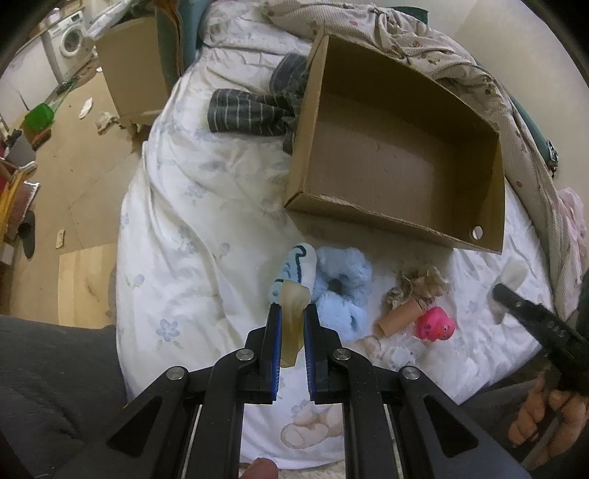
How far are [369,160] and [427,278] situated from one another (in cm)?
16.5

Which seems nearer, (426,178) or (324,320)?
(324,320)

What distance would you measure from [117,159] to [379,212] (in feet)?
3.47

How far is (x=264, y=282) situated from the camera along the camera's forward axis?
8.65 inches

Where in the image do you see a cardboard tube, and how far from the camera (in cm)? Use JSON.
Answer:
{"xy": [399, 317], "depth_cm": 22.0}

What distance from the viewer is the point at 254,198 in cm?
24.5

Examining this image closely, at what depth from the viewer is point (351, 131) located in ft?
0.86

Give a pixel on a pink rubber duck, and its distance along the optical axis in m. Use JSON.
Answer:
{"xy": [434, 324], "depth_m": 0.218}

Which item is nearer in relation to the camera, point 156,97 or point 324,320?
point 324,320

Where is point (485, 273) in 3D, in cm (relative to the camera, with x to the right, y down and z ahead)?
(34.1, 4.0, 29.2)

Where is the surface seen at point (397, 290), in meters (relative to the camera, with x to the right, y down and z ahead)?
(0.123, 0.047, 0.242)

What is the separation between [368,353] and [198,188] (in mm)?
263

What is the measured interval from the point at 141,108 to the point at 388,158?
0.92m

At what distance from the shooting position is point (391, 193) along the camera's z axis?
27.4 cm

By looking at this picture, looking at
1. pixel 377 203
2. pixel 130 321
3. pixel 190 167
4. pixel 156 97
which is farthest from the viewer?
pixel 156 97

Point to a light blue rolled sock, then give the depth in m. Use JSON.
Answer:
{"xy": [296, 271], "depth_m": 0.188}

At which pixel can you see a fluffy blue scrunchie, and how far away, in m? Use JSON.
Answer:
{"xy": [340, 285], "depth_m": 0.207}

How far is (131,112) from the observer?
0.62 m

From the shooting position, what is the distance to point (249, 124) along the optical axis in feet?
0.88

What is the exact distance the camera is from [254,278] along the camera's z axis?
0.22 m

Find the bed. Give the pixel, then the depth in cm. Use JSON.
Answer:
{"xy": [177, 206], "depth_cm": 22.5}

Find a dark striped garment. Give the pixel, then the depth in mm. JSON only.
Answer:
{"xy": [254, 111], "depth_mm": 268}

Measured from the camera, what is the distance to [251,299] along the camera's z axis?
0.693 ft
